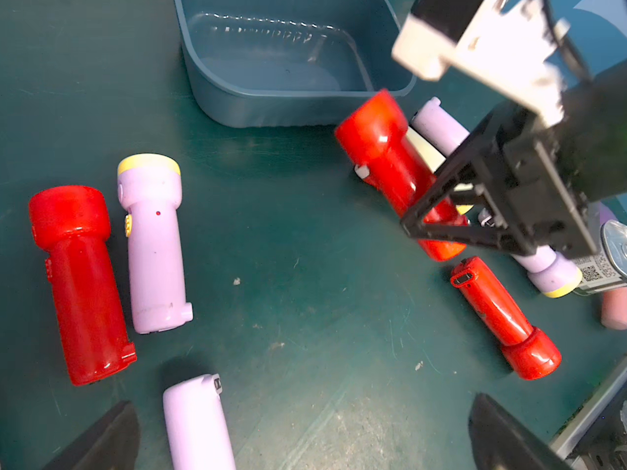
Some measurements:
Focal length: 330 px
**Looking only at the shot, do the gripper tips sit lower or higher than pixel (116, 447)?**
Higher.

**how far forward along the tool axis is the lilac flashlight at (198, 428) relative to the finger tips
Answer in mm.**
62

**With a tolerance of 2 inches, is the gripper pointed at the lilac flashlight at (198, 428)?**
No.

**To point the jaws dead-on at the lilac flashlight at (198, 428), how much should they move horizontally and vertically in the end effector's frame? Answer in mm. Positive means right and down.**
[-65, 120]

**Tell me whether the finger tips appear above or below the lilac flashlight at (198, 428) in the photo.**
Above.

